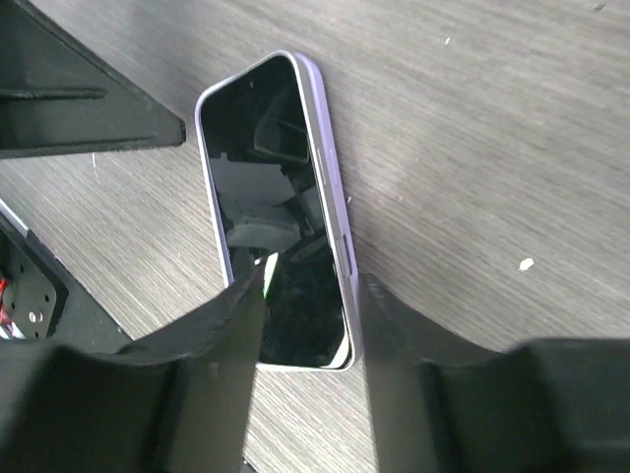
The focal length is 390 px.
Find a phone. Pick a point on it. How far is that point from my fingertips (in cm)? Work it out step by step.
Where the fingertips would meet: pixel (309, 282), depth ≈ 14.9 cm
Phone: pixel (277, 199), depth ≈ 19.0 cm
Forward = object depth − fingertip depth = 19.0 − 14.9 = 4.1 cm
Right of the fingertips ≈ -1.7 cm
Down from the fingertips ≈ -3.6 cm
Straight-line distance = √(forward² + right² + down²) = √(4.1² + (-1.7)² + (-3.6)²) = 5.7 cm
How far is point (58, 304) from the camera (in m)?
0.30
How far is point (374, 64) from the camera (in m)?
0.17
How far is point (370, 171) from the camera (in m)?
0.18
